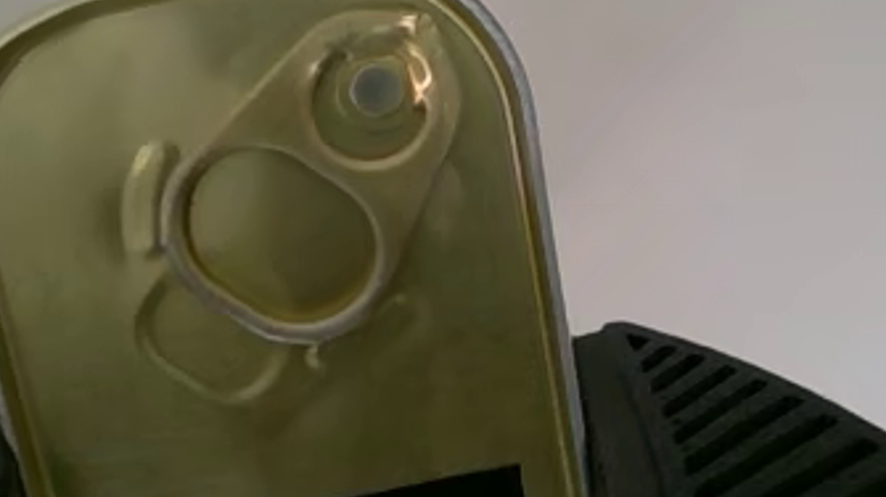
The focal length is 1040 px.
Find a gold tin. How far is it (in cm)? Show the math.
Position in the image: (294, 458)
Endpoints: (27, 495), (572, 386)
Size in pixels = sqrt((572 - 27)**2 + (495 - 386)**2) = 556 px
Physical size ~ 5.5 cm
Distance = focal length * physical size / size in pixels = 1040 * 5.5 / 556 = 10.3 cm
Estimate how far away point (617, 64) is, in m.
0.25
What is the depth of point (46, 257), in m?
0.10
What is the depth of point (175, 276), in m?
0.10
